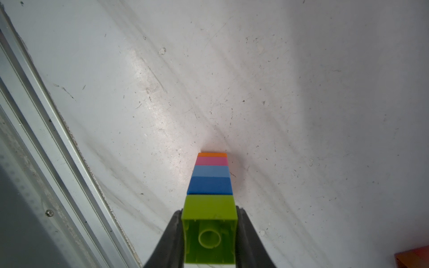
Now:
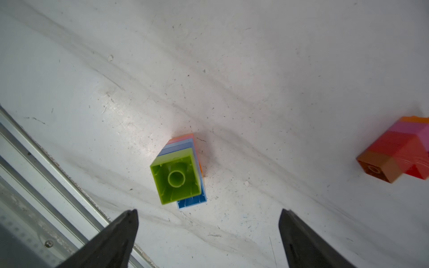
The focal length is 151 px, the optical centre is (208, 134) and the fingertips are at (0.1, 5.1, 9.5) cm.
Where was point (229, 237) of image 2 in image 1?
out of view
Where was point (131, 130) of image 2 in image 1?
[160, 137]
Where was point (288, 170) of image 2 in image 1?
[312, 237]
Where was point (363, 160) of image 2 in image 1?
[403, 261]
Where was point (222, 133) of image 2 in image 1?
[257, 175]
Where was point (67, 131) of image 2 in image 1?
[93, 114]
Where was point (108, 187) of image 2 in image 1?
[119, 183]
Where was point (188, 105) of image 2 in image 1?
[231, 134]
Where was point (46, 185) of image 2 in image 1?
[59, 158]
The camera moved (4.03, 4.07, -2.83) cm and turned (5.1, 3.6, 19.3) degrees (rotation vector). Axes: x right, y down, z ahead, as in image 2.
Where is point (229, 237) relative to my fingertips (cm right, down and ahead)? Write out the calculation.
Same point in image 1: out of view, so can't triangulate
Depth by eye: about 22.8 cm
Right of the camera: about 3.2 cm
Down from the camera: about 14.7 cm
Offset = (right, down, depth) - fingertips = (3.2, 14.7, 22.8) - (0.1, 5.1, 9.5) = (3.1, 9.6, 13.3) cm
Between the fingers? no
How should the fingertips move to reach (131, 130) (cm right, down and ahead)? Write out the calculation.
Same point in image 1: (160, 137)
Lens distortion: small
Corrected for the turn = (160, 137) rotated by (-5.1, -3.6, -19.3) degrees = (155, 168)
Parallax in y = 168 - 130 = 38 px
Pixels from centre = 168 - 134 = 34 px
Depth = (focal length * move down - pixels from centre * move ahead) / parallax = (151 * 4.07 - 34 * (-2.83)) / 38 = (614.57 - (-96.22)) / 38 = 710.79 / 38 = 18.7 cm
Right of the camera = (x - centre x) * depth / focal length = (131 - 208) * 18.7 / 151 = -9.5 cm
Down from the camera = (y - centre y) * depth / focal length = (130 - 134) * 18.7 / 151 = -0.5 cm
Offset = (right, down, depth) - fingertips = (-9.5, -0.5, 18.7) - (0.1, 5.1, 9.5) = (-9.6, -5.6, 9.2) cm
Between the fingers? no
